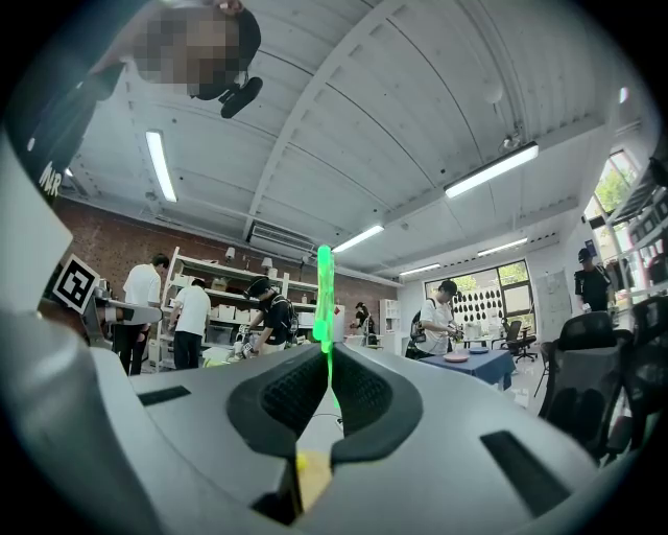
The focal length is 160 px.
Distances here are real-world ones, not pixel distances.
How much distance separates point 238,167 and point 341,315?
135.39 inches

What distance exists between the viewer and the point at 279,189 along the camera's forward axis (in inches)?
85.08

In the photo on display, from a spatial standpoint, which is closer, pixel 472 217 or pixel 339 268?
pixel 472 217

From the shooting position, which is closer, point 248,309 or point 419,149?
point 419,149

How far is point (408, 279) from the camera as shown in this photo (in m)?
5.623

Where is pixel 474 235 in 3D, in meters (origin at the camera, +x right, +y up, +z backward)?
(3.185, 0.639, -2.805)

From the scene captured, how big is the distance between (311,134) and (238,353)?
242.8cm

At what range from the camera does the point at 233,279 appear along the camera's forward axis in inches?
113.04

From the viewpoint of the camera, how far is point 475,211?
215.5 cm

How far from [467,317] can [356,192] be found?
5376 mm

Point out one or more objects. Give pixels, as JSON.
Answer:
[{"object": "star stick", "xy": [325, 287]}]

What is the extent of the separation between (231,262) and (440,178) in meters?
3.723

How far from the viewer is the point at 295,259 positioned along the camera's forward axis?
3.935 m

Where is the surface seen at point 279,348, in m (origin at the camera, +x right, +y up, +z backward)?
(-0.588, -0.930, -1.566)

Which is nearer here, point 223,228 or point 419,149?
point 419,149

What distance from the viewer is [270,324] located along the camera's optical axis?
5.025ft

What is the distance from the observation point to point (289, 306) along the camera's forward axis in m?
1.768

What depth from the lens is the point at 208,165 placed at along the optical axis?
1.612 meters
